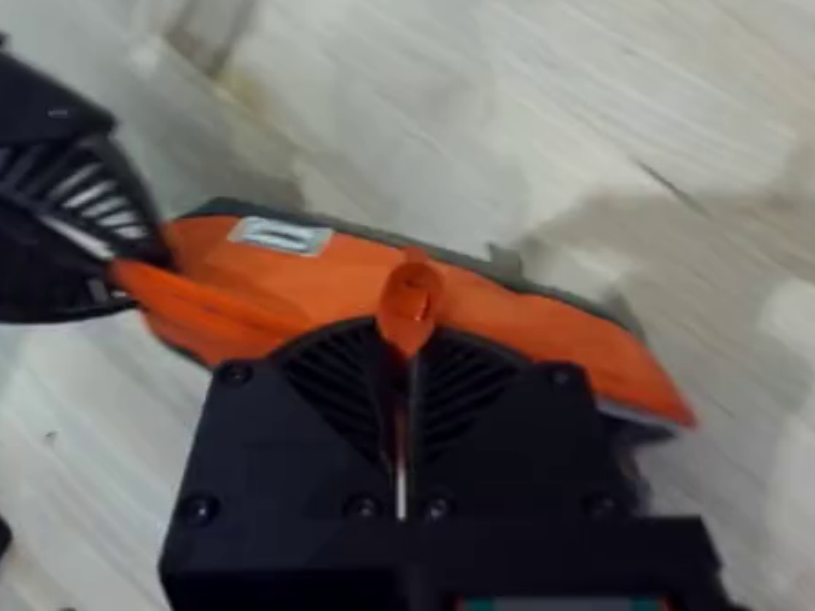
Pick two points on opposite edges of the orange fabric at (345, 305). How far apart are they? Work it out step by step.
Real size: about 18.4 cm
Endpoints: (115, 277), (640, 343)
Size in the image = sqrt((640 - 115)^2 + (343 - 277)^2) = 529 px
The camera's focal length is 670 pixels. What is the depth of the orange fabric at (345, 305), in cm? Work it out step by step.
Distance = focal length * real size / size in the image = 670 * 18.4 / 529 = 23.3 cm
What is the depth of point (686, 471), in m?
0.290
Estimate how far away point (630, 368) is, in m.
0.216
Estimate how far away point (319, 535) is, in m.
0.114
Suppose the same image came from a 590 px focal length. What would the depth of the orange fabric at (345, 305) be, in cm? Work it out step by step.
Distance = focal length * real size / size in the image = 590 * 18.4 / 529 = 20.5 cm
